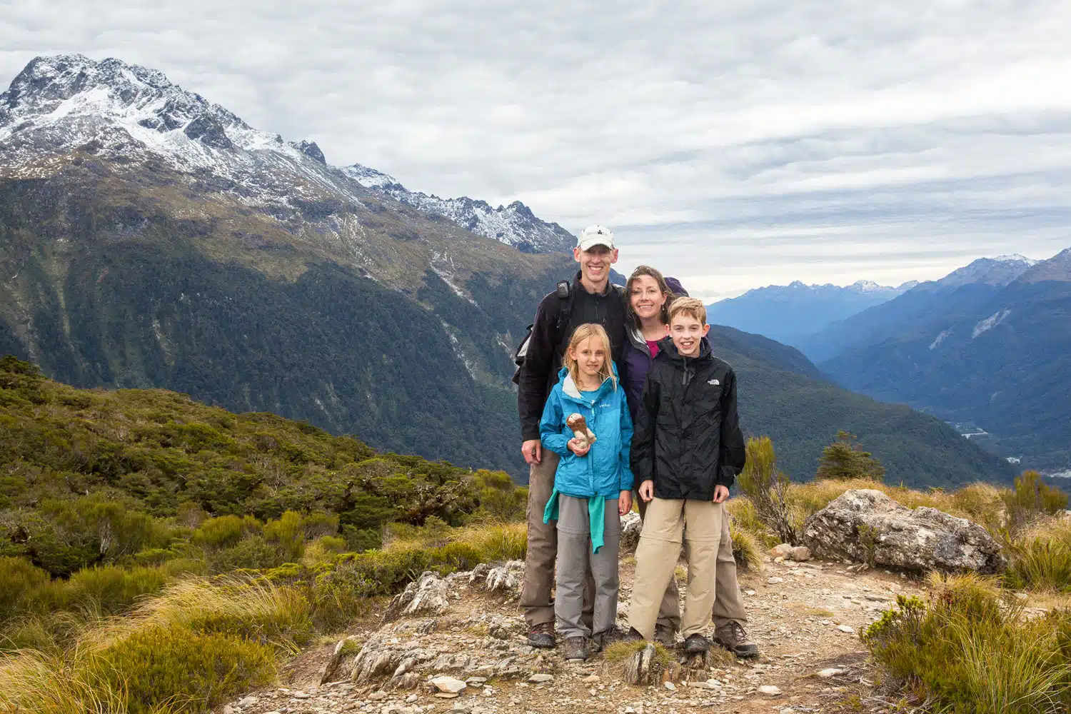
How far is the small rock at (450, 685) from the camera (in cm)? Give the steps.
Opposite edges: (430, 682), (466, 685)
Physical size ≈ 24.6 cm
Apparent size = √((466 − 430)² + (685 − 682)²) = 36 px
Focal length ≈ 640 px
Depth = focal length × physical size / apparent size = 640 × 24.6 / 36 = 437.3 cm
